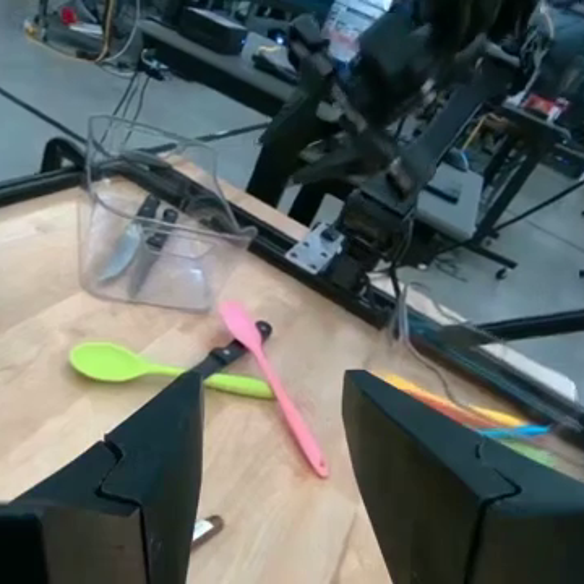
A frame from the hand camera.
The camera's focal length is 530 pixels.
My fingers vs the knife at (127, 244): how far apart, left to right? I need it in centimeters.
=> 10 cm left
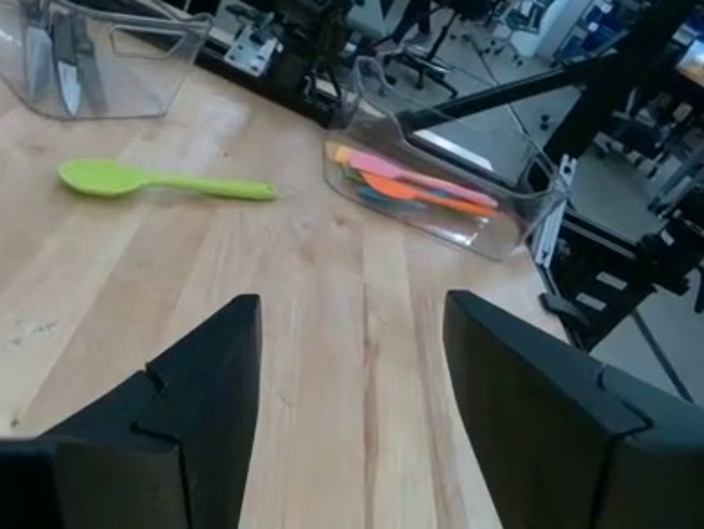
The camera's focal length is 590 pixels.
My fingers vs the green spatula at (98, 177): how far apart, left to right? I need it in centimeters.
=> 16 cm left
